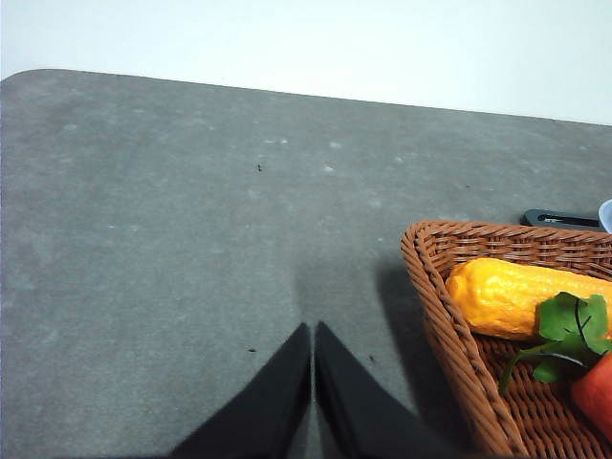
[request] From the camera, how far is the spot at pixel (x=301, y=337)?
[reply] Approximately 11.6 centimeters.
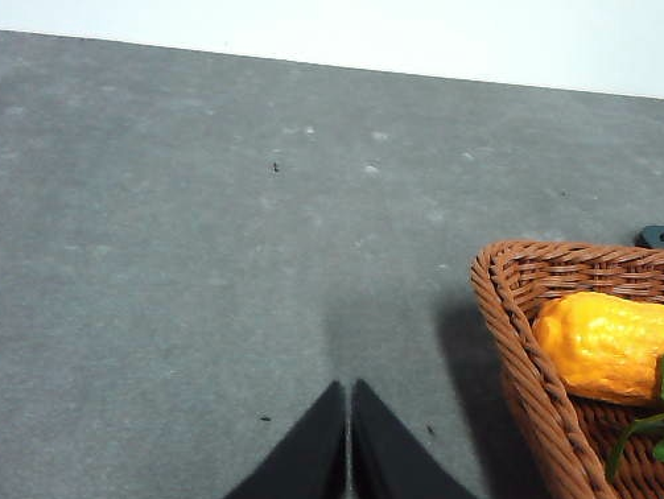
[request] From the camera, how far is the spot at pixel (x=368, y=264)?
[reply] Approximately 38.0 centimeters.
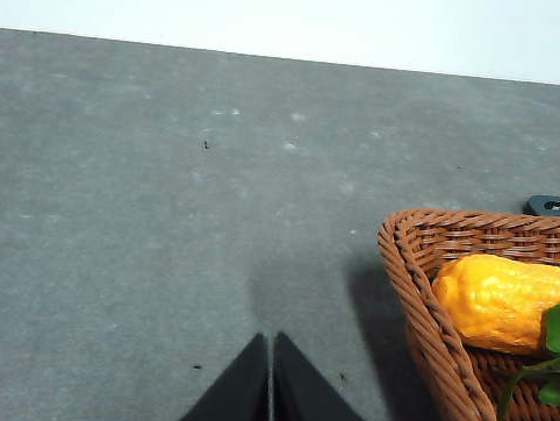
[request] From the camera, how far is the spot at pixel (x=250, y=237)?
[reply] Approximately 36.7 centimeters.
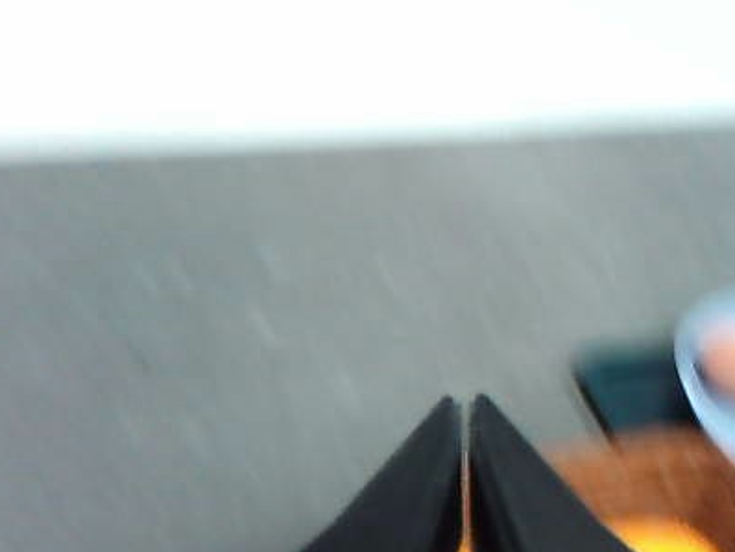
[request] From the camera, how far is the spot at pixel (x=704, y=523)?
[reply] Approximately 40.6 centimeters.
